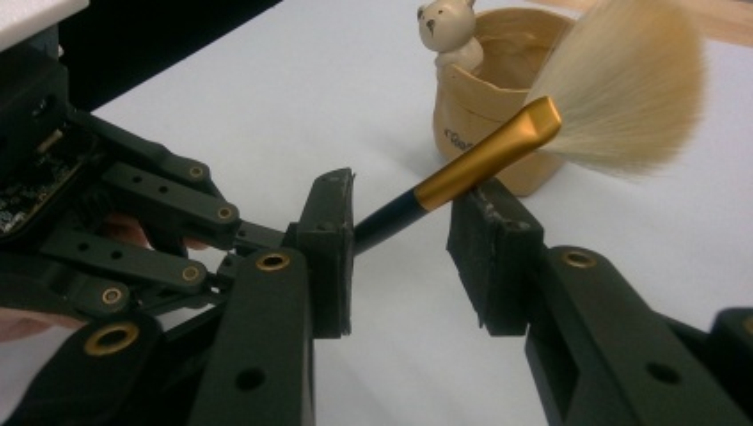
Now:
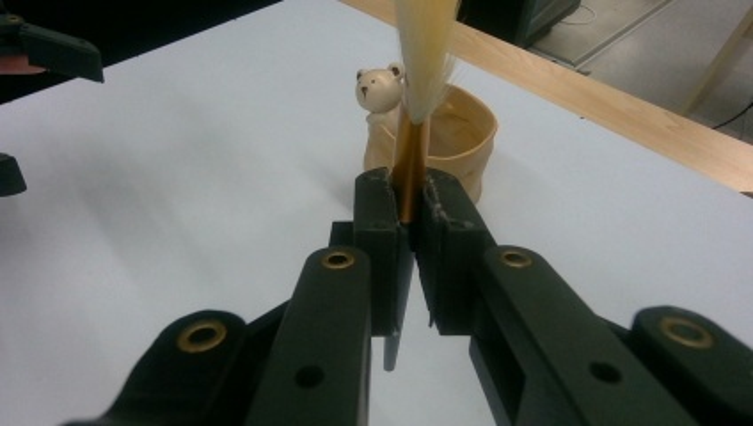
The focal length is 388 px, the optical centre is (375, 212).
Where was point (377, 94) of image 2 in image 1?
[446, 28]
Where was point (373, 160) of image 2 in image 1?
[447, 114]
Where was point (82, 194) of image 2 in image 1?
hidden
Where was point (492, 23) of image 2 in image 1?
out of view
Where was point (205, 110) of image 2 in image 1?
[255, 99]
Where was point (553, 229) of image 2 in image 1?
[675, 169]
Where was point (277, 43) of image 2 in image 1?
[319, 22]
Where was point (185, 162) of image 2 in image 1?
[242, 152]
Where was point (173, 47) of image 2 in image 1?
[216, 44]
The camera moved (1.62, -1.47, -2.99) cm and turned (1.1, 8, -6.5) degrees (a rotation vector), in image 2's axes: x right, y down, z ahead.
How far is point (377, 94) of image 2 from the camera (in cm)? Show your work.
In image 1: (446, 28)
Lens distortion: small
Without the rotation = (446, 28) rotated by (-1.1, -8, 6.5) degrees = (410, 46)
Parallax in y = 46 - 94 = -48 px
Pixels from centre = 46 - 212 = -166 px
Depth = (focal length × move down - pixels from centre × move ahead) / parallax = (388 × (-1.47) - (-166) × (-2.99)) / (-48) = (-570.36 - 496.34) / (-48) = -1066.7 / (-48) = 22.2 cm
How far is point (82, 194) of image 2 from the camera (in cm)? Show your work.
In image 1: hidden, so can't triangulate
Estimated depth ≈ 30.6 cm
